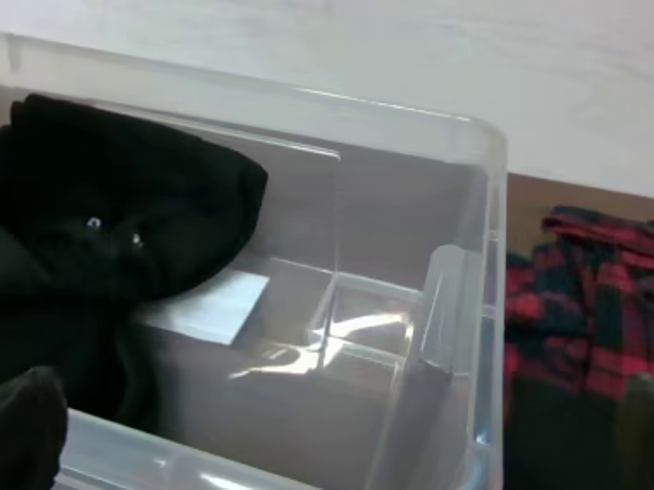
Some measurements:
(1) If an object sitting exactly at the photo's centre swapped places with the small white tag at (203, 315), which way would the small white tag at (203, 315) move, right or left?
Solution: right
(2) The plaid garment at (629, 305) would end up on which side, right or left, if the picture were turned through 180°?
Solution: left
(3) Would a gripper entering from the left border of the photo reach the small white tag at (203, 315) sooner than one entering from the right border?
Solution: yes
